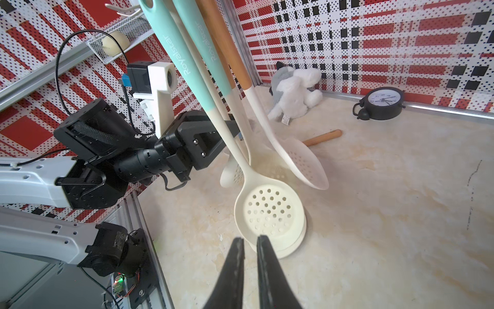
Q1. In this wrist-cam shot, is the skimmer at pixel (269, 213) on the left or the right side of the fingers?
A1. right

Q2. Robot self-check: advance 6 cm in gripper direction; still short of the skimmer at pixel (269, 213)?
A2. yes

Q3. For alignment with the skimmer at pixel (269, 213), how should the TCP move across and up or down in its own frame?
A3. 3.2 cm to the right; 11.5 cm down

